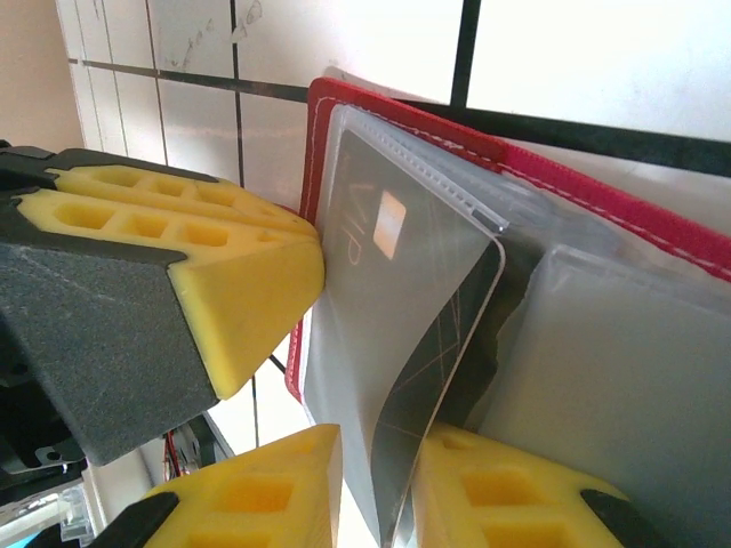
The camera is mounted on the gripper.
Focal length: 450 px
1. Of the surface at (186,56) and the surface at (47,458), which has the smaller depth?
The surface at (47,458).
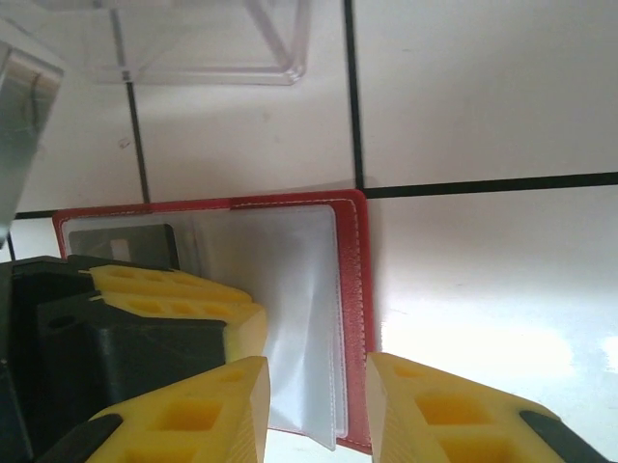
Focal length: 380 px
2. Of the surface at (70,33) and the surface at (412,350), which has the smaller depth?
The surface at (412,350).
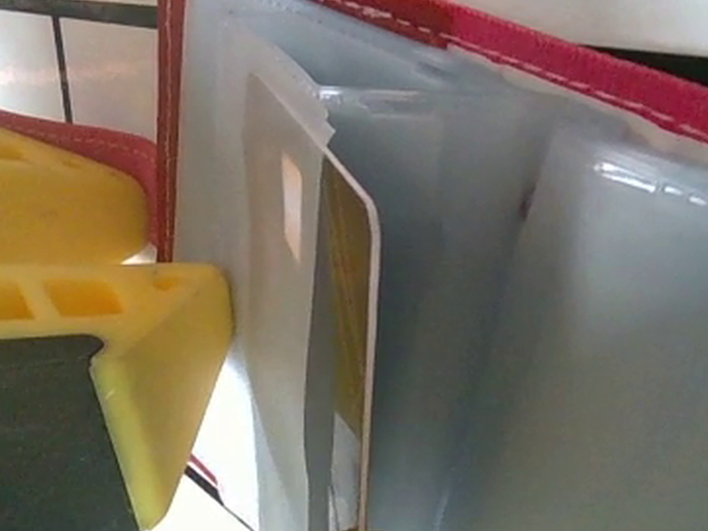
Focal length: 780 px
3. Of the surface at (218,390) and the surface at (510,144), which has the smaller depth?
The surface at (510,144).
